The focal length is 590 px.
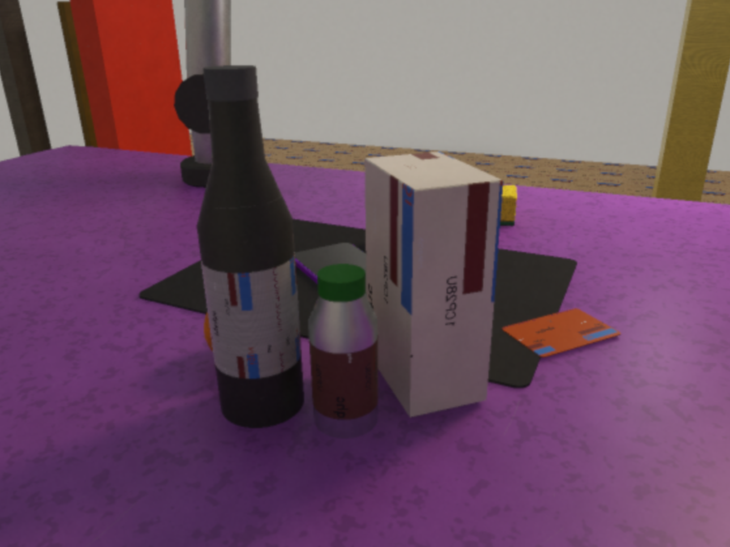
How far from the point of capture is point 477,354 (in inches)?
15.95

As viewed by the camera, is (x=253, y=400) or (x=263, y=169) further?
(x=253, y=400)

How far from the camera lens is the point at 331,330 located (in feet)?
1.192

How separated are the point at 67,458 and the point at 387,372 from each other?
0.221 m

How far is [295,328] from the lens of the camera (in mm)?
397

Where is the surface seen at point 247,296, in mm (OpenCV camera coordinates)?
(-72, 14, 364)

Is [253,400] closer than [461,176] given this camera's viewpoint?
No

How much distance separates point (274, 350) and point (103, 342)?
0.211m

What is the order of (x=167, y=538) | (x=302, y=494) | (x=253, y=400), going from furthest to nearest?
1. (x=253, y=400)
2. (x=302, y=494)
3. (x=167, y=538)

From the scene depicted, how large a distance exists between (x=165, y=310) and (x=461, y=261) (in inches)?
12.70

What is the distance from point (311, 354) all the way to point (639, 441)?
0.219 metres

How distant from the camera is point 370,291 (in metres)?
0.454

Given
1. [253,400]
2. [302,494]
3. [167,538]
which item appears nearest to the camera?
[167,538]

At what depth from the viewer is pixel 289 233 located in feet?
1.214

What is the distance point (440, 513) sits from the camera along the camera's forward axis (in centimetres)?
33.3

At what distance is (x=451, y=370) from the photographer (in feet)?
1.322

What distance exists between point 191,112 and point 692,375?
782 mm

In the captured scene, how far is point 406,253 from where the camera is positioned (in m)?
0.368

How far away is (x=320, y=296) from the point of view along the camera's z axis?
368mm

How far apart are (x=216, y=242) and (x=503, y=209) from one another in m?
0.498

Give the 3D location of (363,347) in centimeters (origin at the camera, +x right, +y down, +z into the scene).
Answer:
(-0.1, 4.6, 37.0)

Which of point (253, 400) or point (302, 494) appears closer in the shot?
point (302, 494)

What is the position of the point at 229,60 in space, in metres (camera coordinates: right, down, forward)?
(-0.217, -0.340, 0.942)
